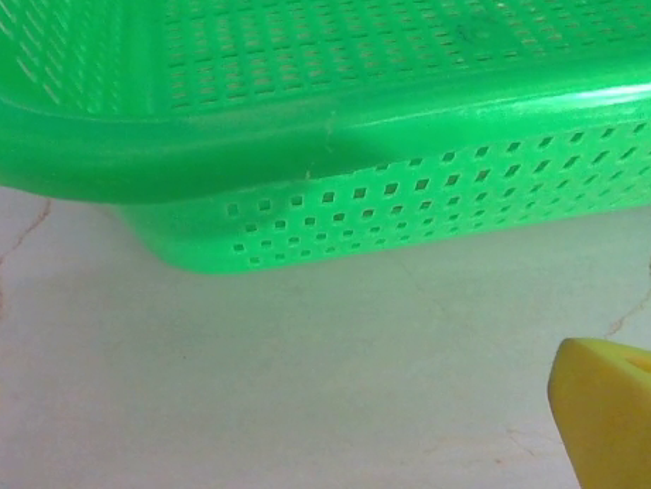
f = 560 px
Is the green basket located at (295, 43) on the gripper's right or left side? Should be right.
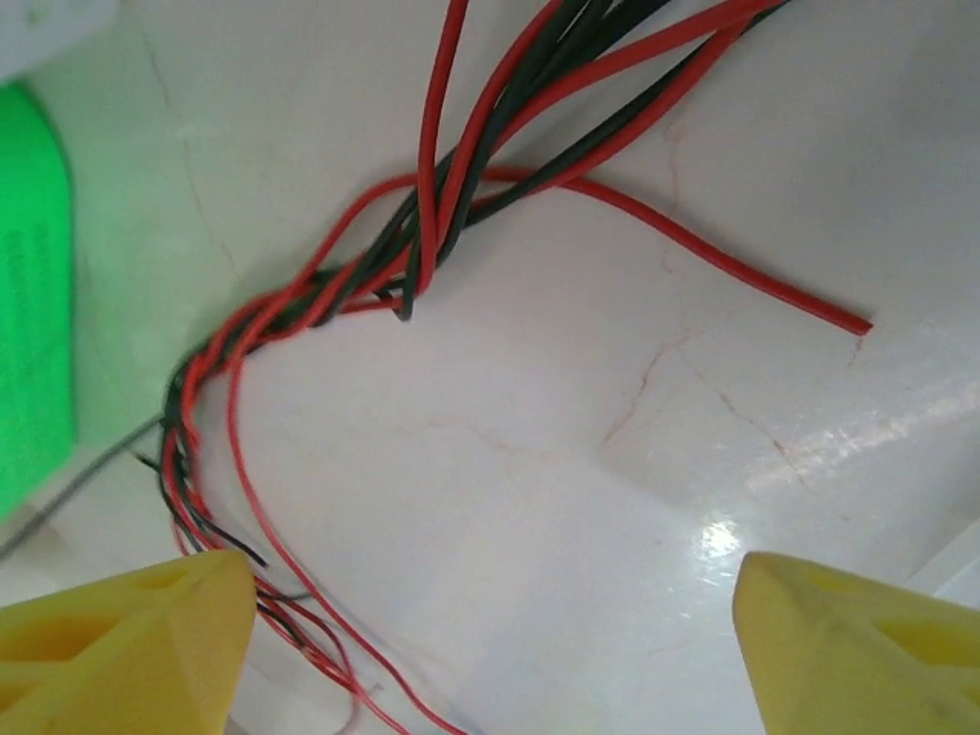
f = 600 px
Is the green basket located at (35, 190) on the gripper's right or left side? Should be left.
